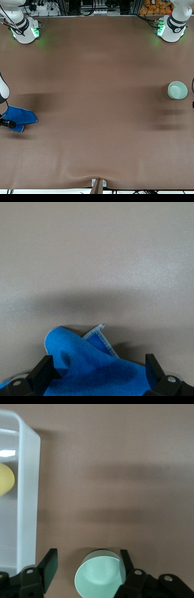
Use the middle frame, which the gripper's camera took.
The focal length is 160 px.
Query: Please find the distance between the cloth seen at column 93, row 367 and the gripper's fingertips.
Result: roughly 0.013 meters
